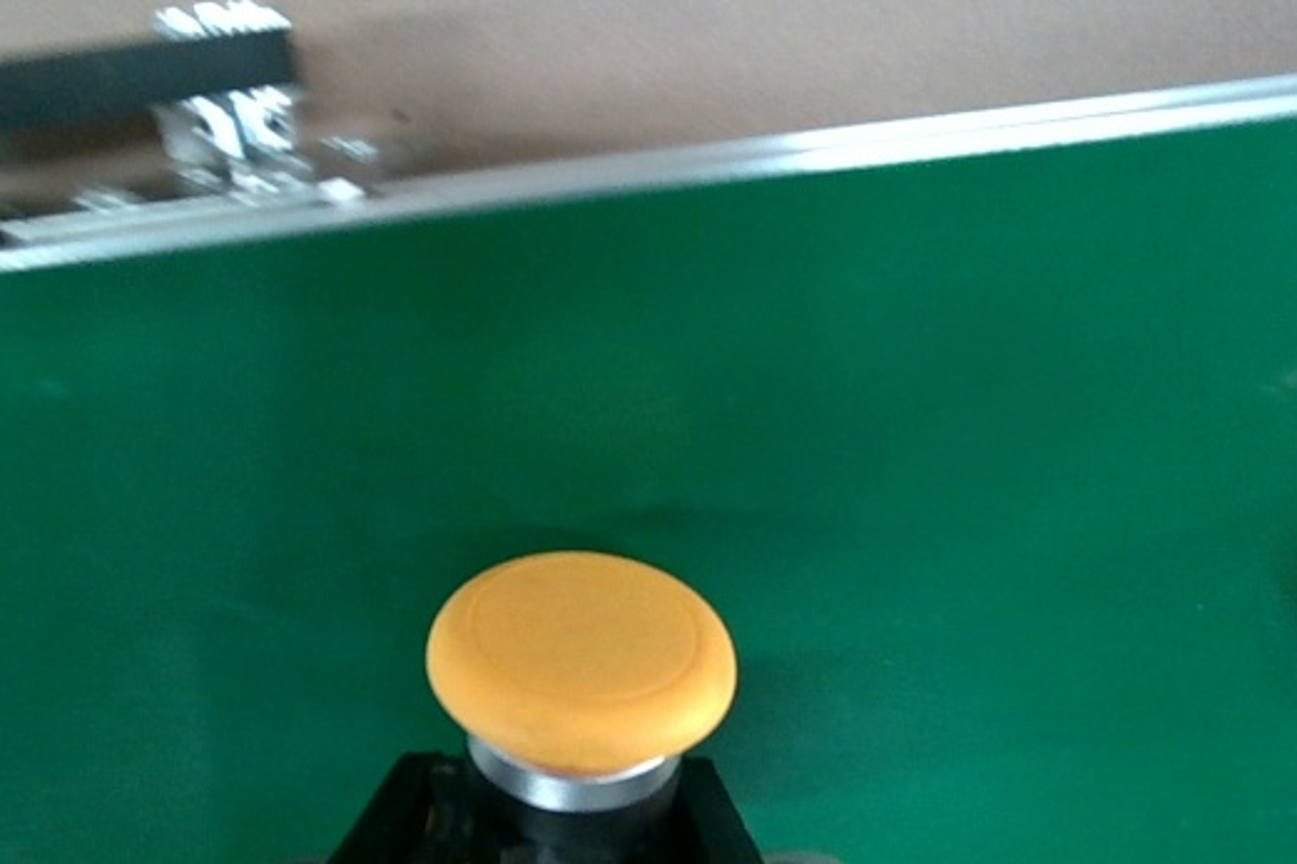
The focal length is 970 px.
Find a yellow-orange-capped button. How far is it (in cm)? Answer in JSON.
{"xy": [581, 663], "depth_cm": 12.0}
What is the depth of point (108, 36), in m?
0.18
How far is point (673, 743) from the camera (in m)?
0.12
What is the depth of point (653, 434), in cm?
14.4
